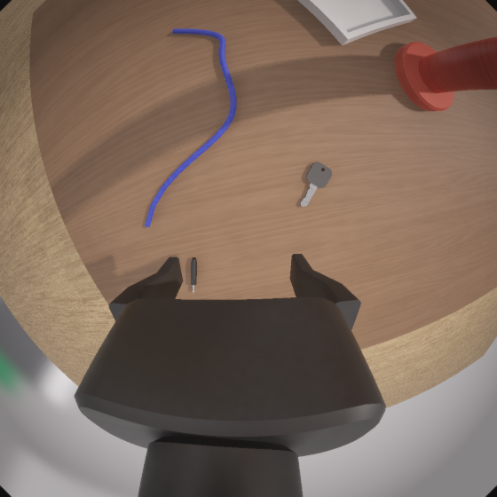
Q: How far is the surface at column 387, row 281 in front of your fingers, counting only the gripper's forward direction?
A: Estimated 8.2 centimeters.
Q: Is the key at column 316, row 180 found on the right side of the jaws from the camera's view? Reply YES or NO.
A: YES.
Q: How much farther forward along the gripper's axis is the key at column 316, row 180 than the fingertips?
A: The key at column 316, row 180 is 7.9 centimeters ahead.
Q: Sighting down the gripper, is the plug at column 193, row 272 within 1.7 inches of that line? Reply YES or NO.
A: NO.
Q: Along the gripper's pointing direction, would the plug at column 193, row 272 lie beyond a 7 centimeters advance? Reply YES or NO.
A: YES.
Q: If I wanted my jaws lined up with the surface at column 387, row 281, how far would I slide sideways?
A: My estimate is 21.5 centimeters right.
